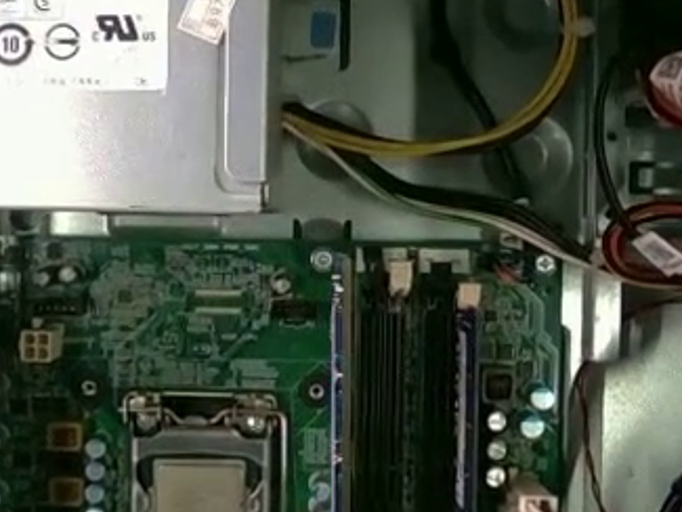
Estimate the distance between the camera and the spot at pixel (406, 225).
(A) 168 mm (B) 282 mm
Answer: (B) 282 mm
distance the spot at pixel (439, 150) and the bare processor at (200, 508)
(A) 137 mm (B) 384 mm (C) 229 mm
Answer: (A) 137 mm
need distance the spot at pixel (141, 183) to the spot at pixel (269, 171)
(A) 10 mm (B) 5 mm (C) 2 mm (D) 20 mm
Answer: (D) 20 mm
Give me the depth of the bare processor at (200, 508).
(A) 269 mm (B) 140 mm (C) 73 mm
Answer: (A) 269 mm
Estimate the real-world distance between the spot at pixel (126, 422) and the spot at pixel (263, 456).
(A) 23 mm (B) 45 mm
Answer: (B) 45 mm
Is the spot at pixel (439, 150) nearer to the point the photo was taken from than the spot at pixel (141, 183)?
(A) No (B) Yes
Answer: (A) No
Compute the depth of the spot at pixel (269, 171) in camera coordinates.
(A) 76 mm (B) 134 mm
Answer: (B) 134 mm
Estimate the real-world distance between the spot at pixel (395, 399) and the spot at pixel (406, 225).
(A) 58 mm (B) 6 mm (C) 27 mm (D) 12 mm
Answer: (A) 58 mm
